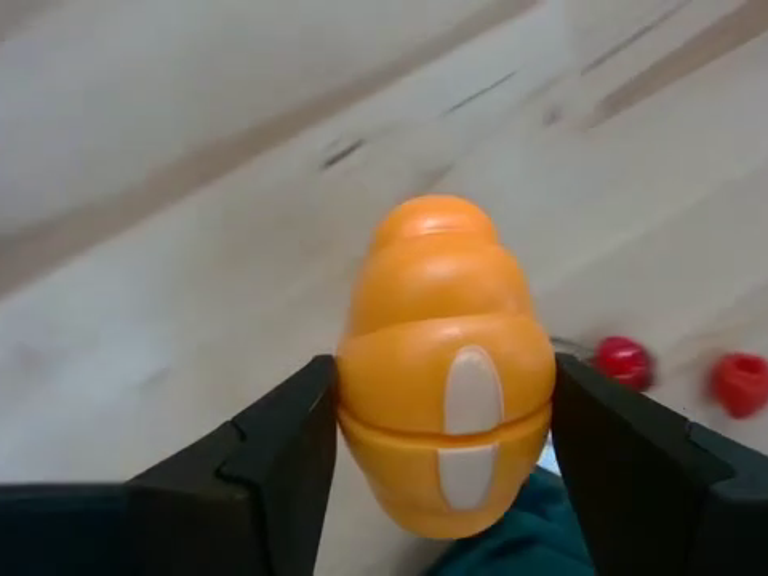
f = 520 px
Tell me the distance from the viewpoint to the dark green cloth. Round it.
8 inches
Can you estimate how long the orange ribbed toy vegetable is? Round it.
3 inches
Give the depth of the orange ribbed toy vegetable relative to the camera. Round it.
3 inches
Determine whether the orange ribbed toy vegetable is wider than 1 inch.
yep
